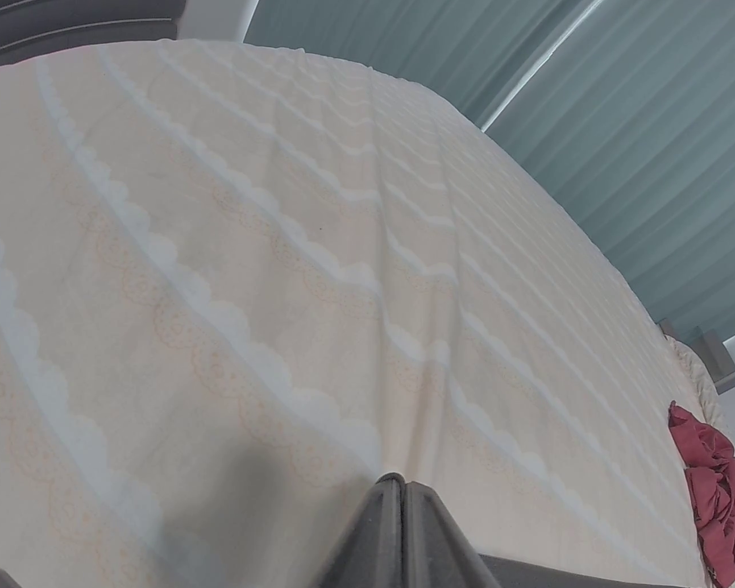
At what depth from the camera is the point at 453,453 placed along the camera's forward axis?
0.145m

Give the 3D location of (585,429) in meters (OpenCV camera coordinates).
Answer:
(0.210, 0.126, 0.219)

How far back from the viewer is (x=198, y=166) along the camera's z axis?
191mm

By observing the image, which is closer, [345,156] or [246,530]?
[246,530]

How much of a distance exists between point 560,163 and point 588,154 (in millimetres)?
141

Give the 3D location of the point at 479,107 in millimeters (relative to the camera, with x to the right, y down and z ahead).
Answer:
(500, -899, 1230)

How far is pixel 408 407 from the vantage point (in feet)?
0.490

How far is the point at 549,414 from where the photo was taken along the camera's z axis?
206mm

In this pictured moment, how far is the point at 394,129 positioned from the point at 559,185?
1181 mm

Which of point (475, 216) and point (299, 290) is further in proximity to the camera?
point (475, 216)

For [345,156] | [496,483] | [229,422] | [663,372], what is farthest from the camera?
[663,372]

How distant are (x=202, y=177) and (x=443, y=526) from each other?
23.0 centimetres

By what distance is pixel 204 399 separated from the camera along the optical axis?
4.26 inches

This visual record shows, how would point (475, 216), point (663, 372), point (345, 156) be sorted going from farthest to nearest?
point (663, 372) > point (475, 216) > point (345, 156)

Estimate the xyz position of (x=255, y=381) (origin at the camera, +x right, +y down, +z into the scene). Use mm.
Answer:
(-50, 37, 123)

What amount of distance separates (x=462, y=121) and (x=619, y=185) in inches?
33.53

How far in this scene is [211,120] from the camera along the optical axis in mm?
234

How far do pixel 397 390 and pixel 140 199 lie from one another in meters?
0.188

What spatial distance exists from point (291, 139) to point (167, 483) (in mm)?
285

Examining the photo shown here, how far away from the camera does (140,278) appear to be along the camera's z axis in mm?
126

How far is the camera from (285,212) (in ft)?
0.659

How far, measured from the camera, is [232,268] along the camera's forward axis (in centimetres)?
15.4

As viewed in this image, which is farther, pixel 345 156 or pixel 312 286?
pixel 345 156
